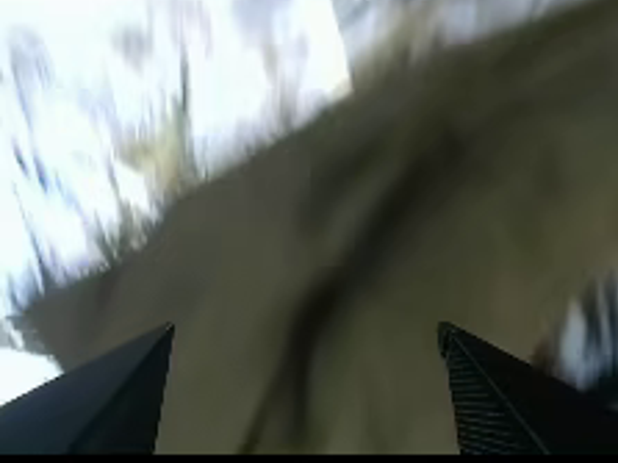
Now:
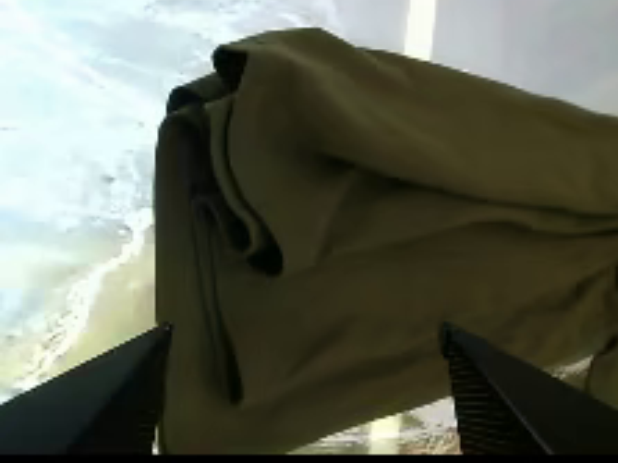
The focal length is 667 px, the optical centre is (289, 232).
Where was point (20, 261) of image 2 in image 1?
out of view
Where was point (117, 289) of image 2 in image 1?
out of view
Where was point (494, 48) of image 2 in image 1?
out of view
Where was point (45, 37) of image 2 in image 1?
out of view
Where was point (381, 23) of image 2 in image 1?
out of view
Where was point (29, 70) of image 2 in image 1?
out of view
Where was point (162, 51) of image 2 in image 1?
out of view
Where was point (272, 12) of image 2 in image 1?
out of view
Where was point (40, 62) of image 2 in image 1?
out of view
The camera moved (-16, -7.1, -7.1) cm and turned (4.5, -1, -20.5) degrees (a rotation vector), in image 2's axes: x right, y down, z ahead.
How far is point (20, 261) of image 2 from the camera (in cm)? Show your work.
Match in image 1: out of view, so can't triangulate
Depth: about 27.5 cm
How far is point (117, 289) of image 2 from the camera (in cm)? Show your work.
Match in image 1: out of view, so can't triangulate
Depth: about 29.8 cm
